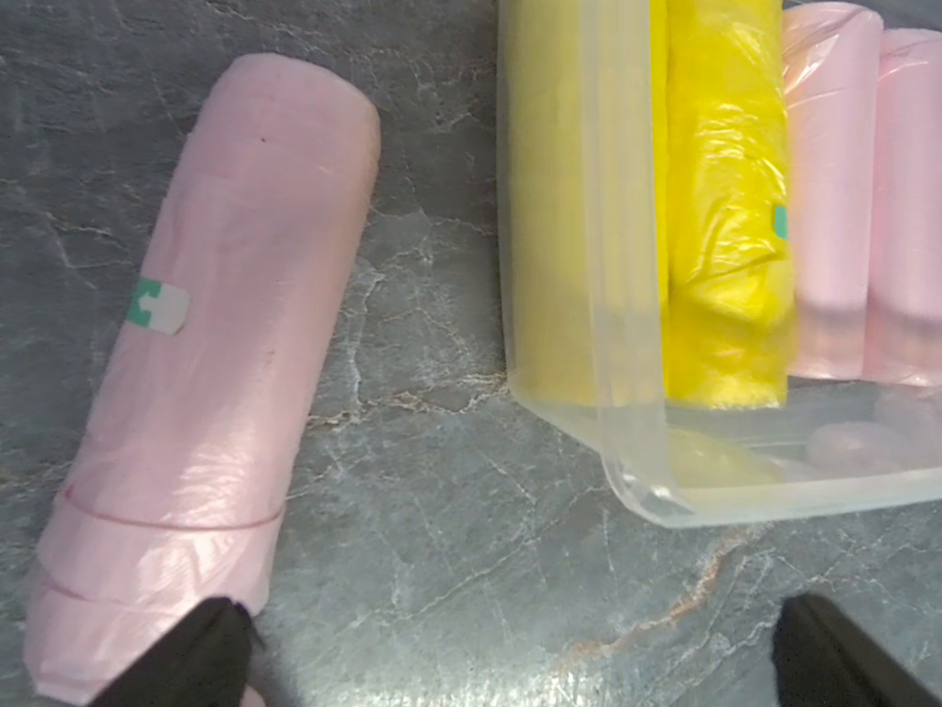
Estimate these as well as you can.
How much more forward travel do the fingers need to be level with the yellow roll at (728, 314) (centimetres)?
10.4 centimetres
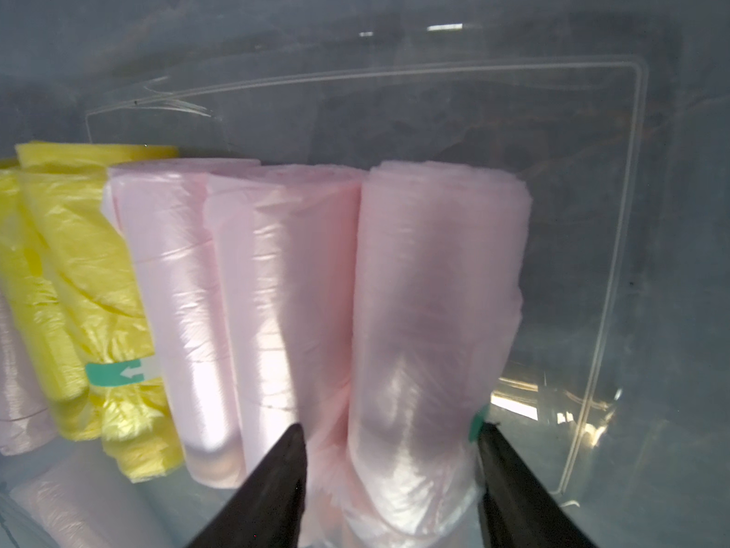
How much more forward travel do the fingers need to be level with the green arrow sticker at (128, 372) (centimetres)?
2.7 centimetres
